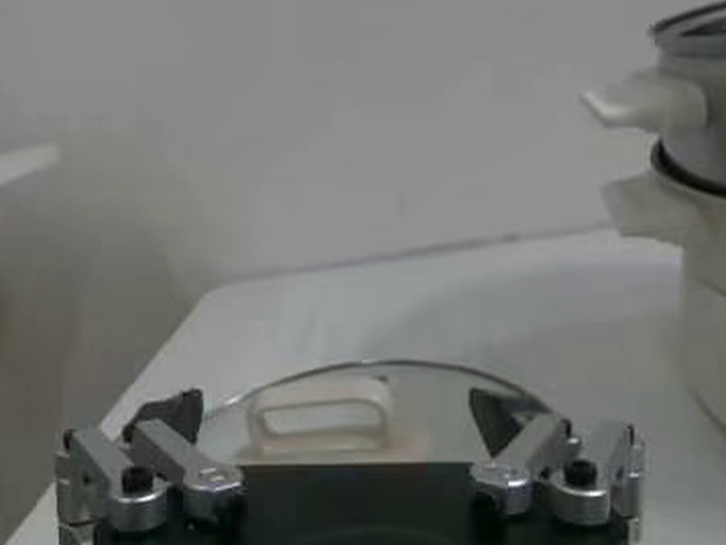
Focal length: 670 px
Distance of the surface at <672, 322> from the lens? Roughly is fine.
518 millimetres
Could you check which is nearer to the camera, the surface at <690, 7> or the surface at <668, 133>?
the surface at <668, 133>
Distance from the surface at <672, 322> to the surface at <513, 216>? Roughly is fine.
245 millimetres
Depth estimate for the surface at <513, 216>, please. Roughly is fine.
732 millimetres
How far away from the viewer does the surface at <637, 417> sit? Roughly is fine.
422 millimetres
What is the depth value of the surface at <222, 120>? Roughly is fine.
720 millimetres
